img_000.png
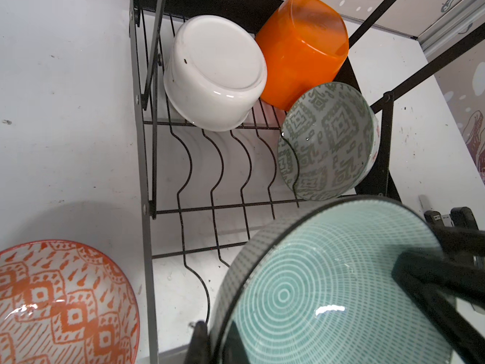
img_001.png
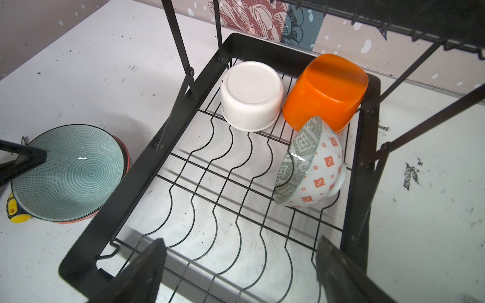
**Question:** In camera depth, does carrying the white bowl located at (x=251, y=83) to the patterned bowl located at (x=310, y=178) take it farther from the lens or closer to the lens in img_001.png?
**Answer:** closer

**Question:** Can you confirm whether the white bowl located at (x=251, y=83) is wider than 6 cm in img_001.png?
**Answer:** yes

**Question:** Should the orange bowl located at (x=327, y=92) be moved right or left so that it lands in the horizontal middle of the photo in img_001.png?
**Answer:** left

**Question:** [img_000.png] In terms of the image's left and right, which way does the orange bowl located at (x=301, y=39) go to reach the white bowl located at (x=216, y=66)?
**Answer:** left

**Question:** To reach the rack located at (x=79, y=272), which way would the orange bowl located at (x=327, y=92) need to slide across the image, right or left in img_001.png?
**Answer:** left

